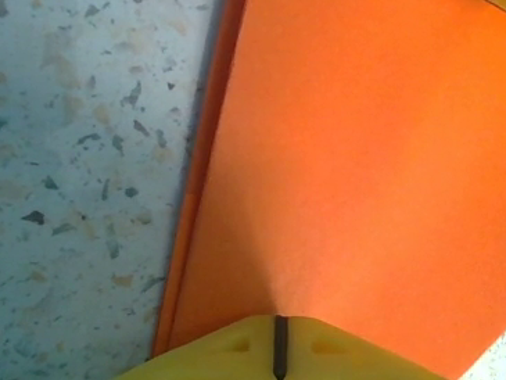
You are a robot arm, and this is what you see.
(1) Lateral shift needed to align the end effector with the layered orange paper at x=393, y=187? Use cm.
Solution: right by 2.1
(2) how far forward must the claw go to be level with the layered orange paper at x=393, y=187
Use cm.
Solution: 2.1
